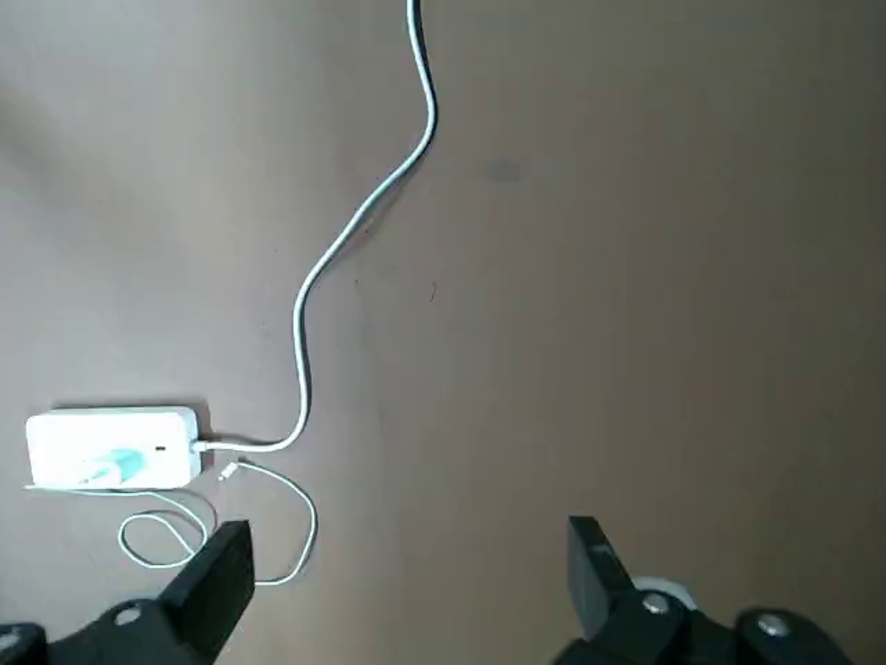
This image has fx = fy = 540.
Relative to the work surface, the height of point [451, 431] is 0.0 cm.
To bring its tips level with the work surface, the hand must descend 44.5 cm.
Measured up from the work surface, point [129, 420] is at 2.8 cm.
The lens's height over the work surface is 59.2 cm.
